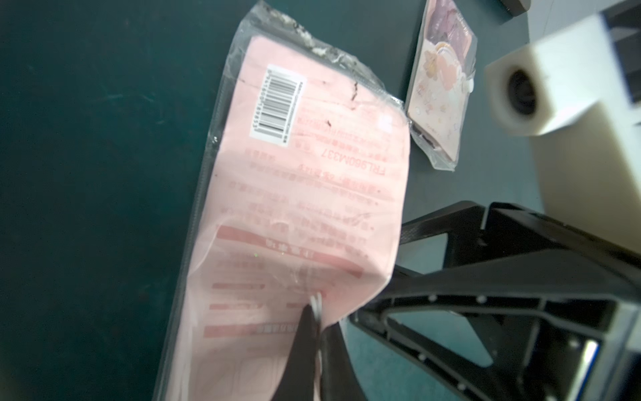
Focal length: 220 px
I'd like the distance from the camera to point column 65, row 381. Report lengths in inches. 3 inches.
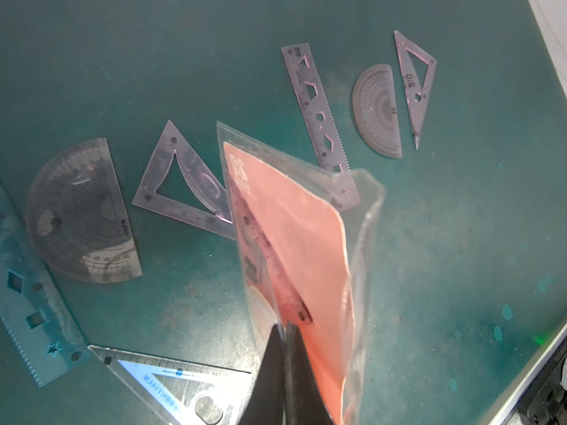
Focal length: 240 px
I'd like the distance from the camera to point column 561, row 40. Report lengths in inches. 15 inches.
